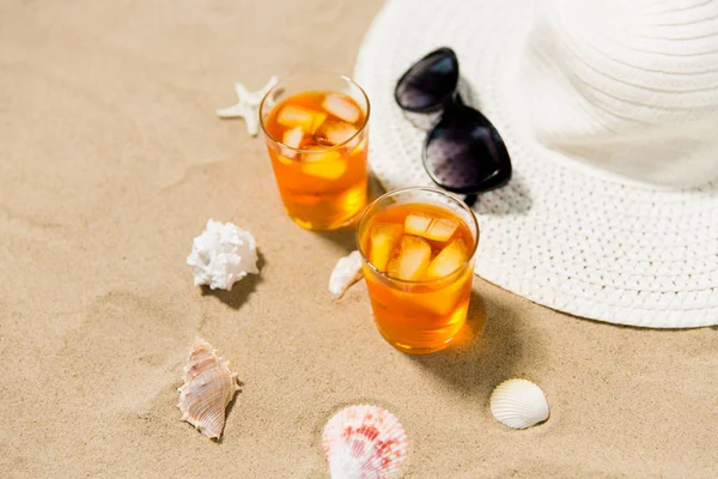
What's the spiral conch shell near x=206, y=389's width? 4 cm, roughly.
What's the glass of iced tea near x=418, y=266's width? 7 cm, roughly.
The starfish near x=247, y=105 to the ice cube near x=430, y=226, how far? Straight line: 25 cm.
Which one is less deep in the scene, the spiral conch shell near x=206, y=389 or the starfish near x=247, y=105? It looks like the spiral conch shell is nearer.
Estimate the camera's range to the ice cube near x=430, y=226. Roughly 71 cm.
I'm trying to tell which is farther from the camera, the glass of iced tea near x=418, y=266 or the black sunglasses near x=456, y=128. The black sunglasses is the farther one.
